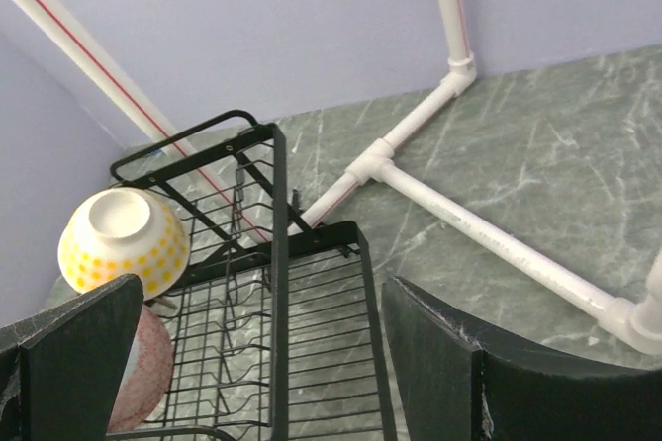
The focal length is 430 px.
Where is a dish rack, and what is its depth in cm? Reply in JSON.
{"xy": [277, 398], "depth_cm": 25.2}
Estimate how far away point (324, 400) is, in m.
0.468
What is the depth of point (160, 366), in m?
0.334
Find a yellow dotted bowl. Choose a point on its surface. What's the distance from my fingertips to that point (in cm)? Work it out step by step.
Where the fingertips would meet: pixel (261, 283), depth ≈ 14.9 cm
Yellow dotted bowl: pixel (123, 236), depth ≈ 35.8 cm
Ahead = object depth − fingertip depth = 35.8 − 14.9 = 20.9 cm
Right of the fingertips ≈ -12.3 cm
Down from the fingertips ≈ -1.2 cm
Straight-line distance = √(ahead² + right² + down²) = √(20.9² + (-12.3)² + (-1.2)²) = 24.3 cm
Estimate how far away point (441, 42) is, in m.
0.604
